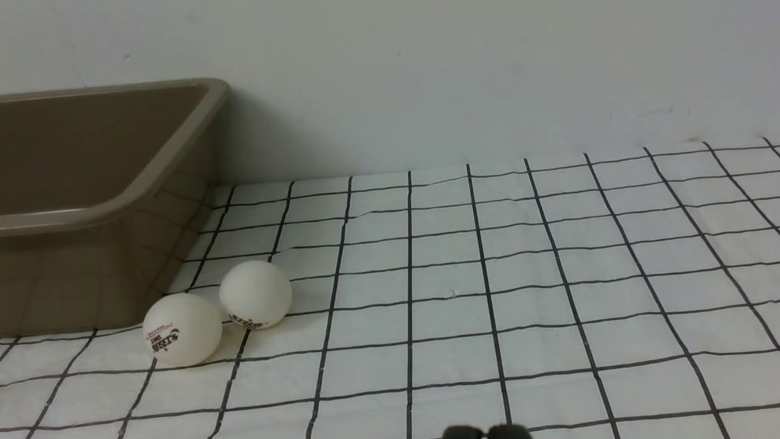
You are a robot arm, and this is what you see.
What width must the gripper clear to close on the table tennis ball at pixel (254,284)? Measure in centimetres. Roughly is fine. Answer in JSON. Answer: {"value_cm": 4}
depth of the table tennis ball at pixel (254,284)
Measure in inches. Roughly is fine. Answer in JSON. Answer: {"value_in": 16}
